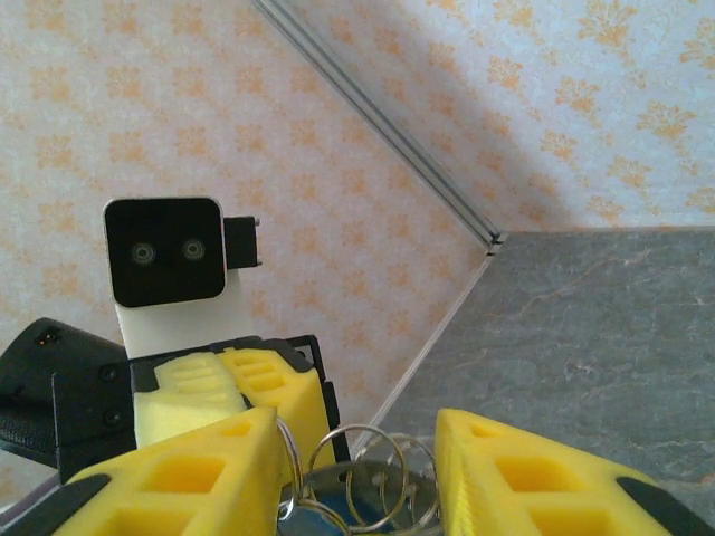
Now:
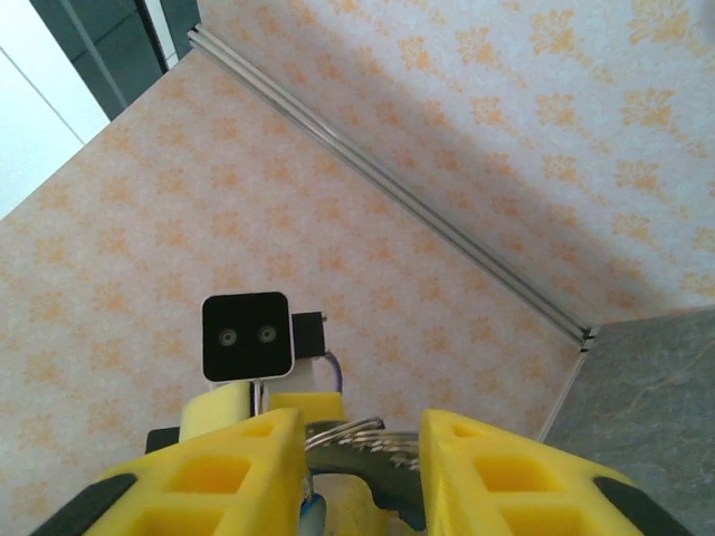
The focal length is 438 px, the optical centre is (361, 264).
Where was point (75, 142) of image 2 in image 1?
out of view
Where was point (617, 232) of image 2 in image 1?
[544, 149]
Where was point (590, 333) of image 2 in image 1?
[498, 238]
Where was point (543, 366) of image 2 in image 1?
[451, 265]
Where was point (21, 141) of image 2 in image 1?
out of view
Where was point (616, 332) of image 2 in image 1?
[521, 241]
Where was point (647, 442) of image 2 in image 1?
[528, 343]
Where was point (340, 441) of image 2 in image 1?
moved
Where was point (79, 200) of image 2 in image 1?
out of view
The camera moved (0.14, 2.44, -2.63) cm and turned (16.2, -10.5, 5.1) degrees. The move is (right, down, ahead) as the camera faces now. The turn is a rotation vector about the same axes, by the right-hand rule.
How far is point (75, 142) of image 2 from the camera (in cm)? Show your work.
Match in image 1: out of view, so can't triangulate
Depth: about 232.0 cm
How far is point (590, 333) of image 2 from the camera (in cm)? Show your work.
Match in image 1: (498, 238)
Lens distortion: small
Without the rotation = (498, 238) rotated by (-16.2, 10.5, -5.1) degrees = (600, 349)
Shift in y = 349 - 333 = 16 px
Pixels from centre = 349 - 264 = 85 px
Depth = (focal length * move down - pixels from centre * move ahead) / shift = (438 * 2.44 - 85 * (-2.63)) / 16 = (1068.72 - (-223.55)) / 16 = 1292.27 / 16 = 80.8 cm
